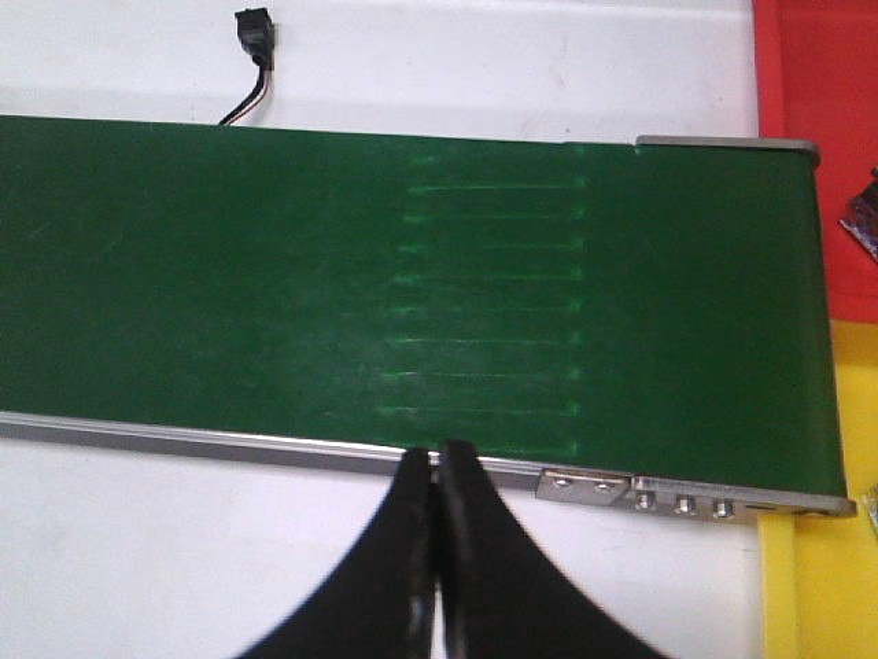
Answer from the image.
fingers to the red tray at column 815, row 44 forward along the gripper's axis:
340 millimeters
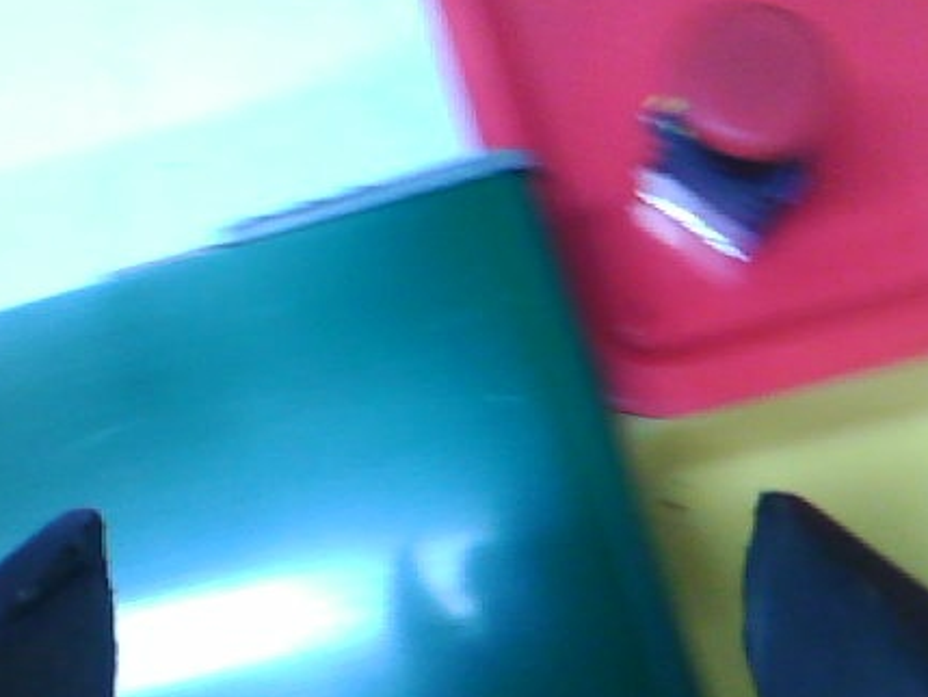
fingers to the red button forward along the gripper's axis:
154 millimeters
